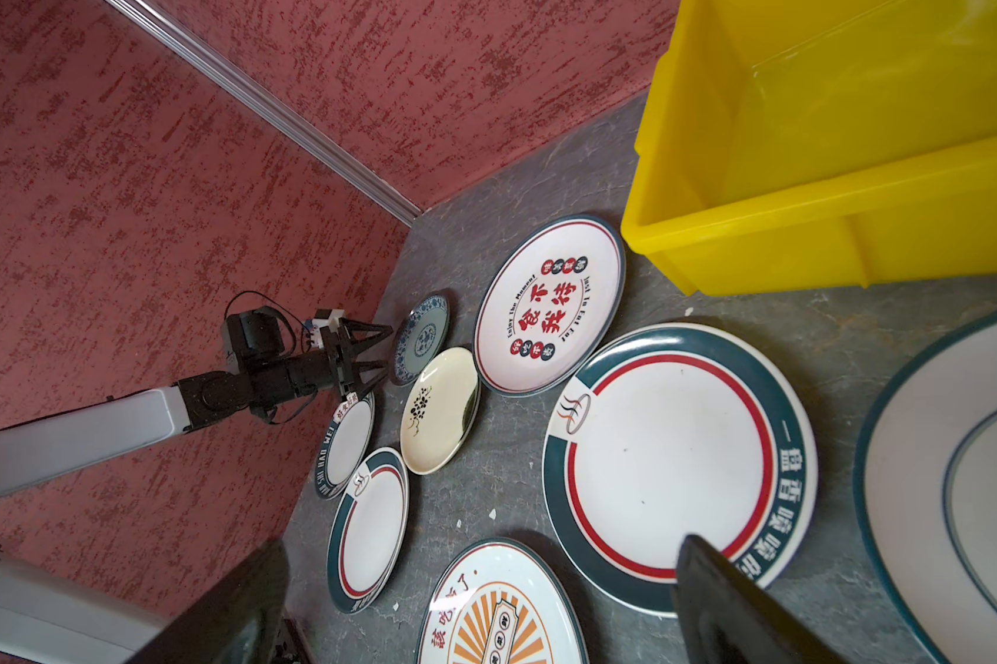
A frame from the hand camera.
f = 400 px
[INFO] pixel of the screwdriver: Screwdriver not found
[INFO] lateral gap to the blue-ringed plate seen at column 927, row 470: Right 20.8 cm
